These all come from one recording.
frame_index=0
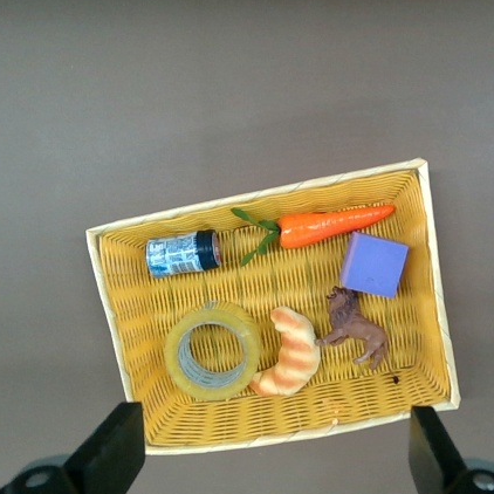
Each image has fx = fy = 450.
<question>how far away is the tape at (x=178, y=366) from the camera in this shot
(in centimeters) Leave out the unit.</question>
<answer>53.6</answer>
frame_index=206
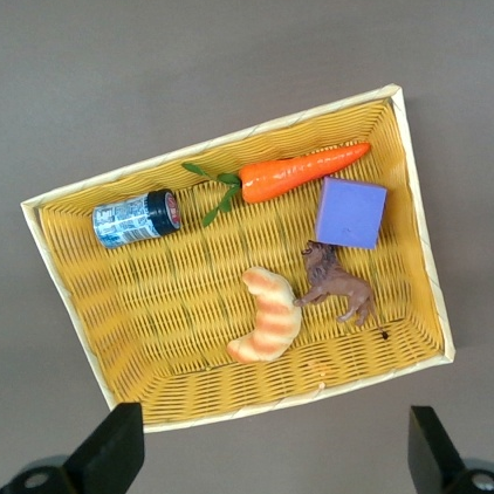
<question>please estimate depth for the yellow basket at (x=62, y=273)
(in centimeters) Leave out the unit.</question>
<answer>47.0</answer>
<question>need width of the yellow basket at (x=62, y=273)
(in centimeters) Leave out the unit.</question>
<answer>38.2</answer>
